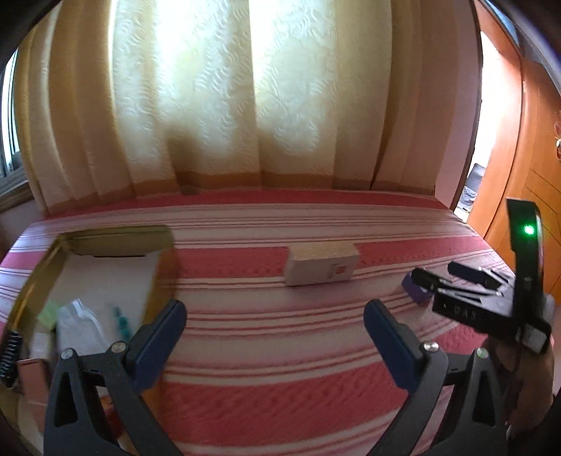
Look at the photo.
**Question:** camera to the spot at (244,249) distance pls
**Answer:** approximately 27cm

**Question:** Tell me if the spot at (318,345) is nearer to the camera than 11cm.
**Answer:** no

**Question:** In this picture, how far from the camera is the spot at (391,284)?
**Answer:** approximately 24cm

